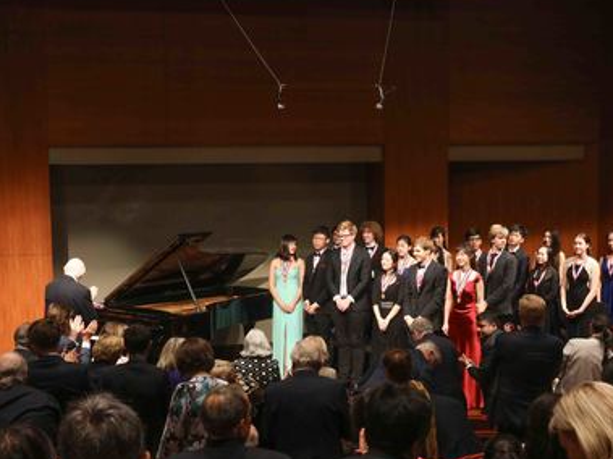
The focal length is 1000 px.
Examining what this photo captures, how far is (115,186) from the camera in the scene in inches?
456

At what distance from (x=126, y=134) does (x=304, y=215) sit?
2510 millimetres

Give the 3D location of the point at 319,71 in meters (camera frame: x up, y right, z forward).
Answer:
(1.77, 0.15, 11.25)

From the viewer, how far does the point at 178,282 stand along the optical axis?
31.6 feet

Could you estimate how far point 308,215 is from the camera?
39.9ft

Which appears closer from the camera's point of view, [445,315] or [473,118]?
[445,315]

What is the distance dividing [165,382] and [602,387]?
3.09 m

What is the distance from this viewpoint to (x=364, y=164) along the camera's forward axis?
12222 mm

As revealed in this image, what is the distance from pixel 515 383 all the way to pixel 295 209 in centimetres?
664

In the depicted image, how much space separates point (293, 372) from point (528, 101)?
25.8 ft

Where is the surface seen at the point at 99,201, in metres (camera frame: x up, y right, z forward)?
(0.32, -2.38, 11.53)

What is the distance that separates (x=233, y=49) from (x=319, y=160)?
158 centimetres

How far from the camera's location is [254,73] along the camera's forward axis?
11056 mm

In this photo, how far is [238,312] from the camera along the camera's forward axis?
978cm

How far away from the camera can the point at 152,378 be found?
16.9 ft

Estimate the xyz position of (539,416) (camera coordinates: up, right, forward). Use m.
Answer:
(-0.56, 0.70, 2.96)

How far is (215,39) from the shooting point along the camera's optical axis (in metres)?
11.0

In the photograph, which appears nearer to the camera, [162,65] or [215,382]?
[215,382]

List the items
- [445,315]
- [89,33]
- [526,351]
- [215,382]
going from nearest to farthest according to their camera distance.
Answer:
[215,382] → [526,351] → [445,315] → [89,33]

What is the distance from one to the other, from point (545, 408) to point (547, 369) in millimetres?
2789

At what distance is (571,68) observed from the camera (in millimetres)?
12034

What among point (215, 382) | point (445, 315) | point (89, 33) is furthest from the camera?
point (89, 33)
